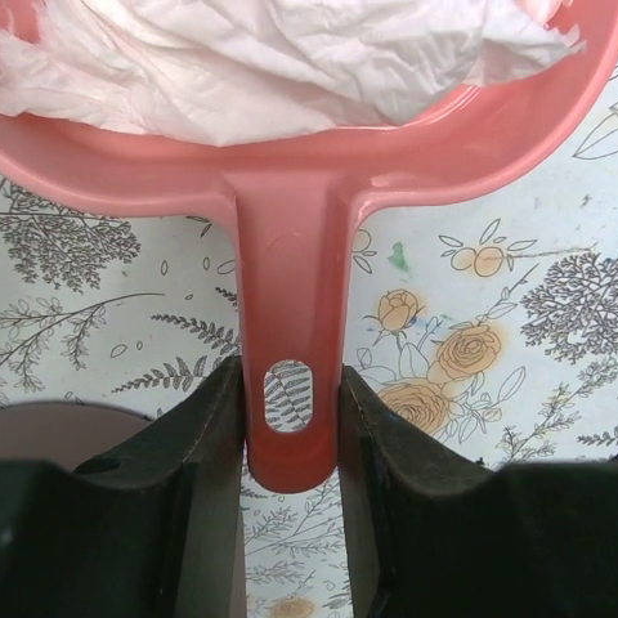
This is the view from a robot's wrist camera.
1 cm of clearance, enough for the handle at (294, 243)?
no

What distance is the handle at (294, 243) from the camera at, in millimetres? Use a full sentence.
The distance between the lens and the handle at (294, 243) is 113 mm.

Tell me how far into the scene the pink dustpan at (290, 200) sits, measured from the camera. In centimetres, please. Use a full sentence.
The pink dustpan at (290, 200) has a depth from the camera of 11.0 cm.

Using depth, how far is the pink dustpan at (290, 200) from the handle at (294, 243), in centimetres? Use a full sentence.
The vector from the pink dustpan at (290, 200) to the handle at (294, 243) has a length of 1.0 cm.

